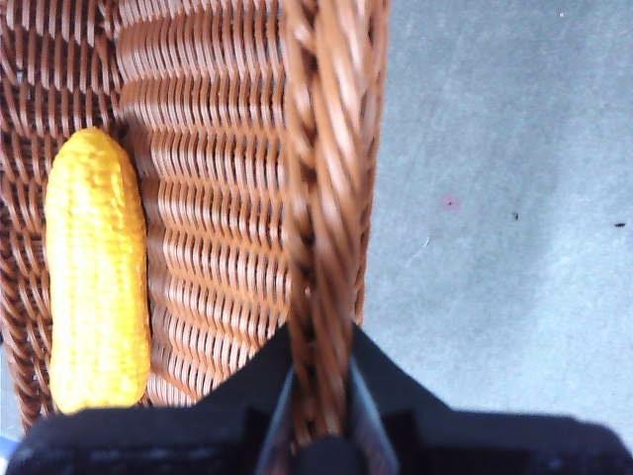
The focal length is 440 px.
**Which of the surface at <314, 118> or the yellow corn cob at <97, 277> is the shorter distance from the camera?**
That would be the surface at <314, 118>.

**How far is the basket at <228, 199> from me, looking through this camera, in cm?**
The basket at <228, 199> sits about 17.4 cm away.

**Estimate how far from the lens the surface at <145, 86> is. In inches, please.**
Somewhere near 7.7 in.

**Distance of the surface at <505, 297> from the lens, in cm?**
27.0 cm, roughly.

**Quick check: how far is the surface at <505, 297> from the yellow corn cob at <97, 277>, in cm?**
The distance is about 22.2 cm.

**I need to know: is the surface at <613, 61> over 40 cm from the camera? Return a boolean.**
false

